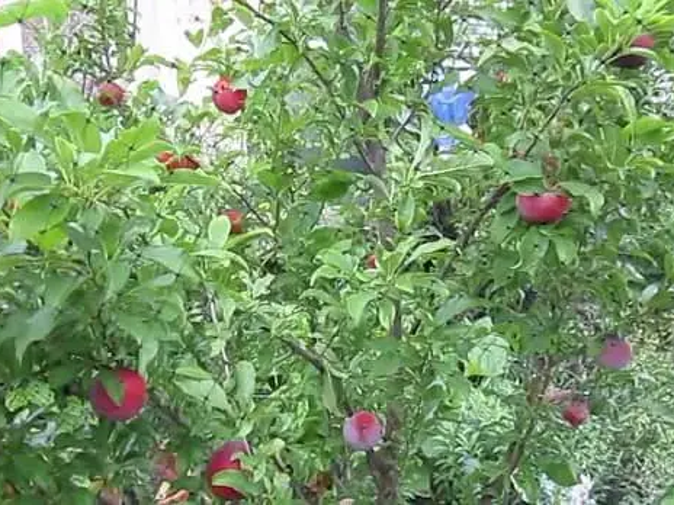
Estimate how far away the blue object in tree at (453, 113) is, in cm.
101.2
